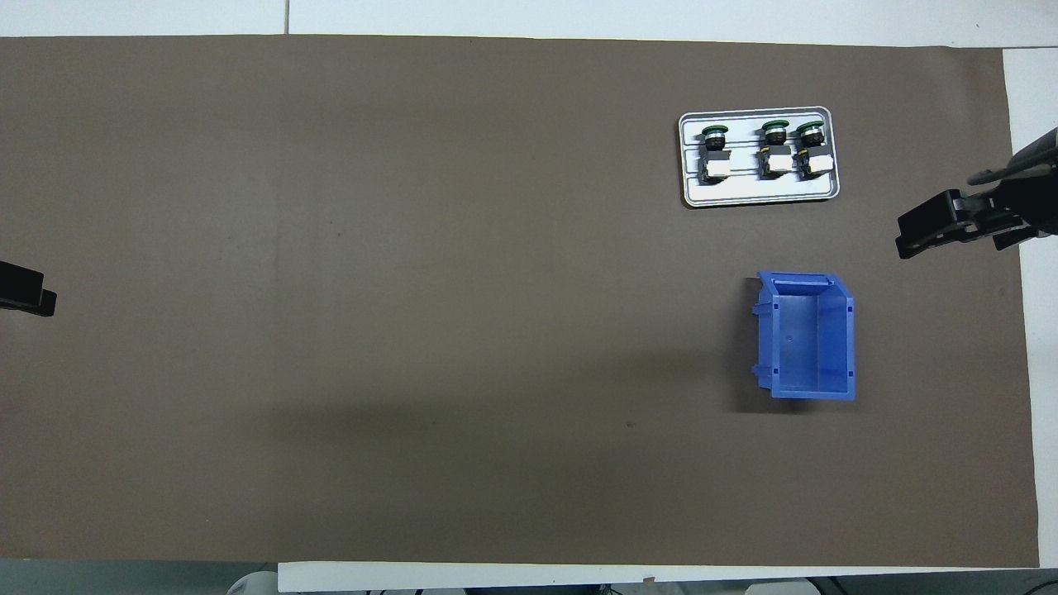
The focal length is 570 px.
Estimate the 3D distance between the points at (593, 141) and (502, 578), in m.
0.664
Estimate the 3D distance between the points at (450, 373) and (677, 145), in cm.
49.3
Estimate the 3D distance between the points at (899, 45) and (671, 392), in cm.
65.5
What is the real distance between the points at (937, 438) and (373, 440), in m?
0.837
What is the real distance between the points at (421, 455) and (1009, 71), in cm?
108.5
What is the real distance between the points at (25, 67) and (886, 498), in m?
1.467
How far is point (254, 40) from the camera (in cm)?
88.4
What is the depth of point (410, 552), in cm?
81.7
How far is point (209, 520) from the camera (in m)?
0.814
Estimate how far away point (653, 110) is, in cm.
87.8
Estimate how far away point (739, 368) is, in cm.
84.5
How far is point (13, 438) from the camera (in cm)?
83.1
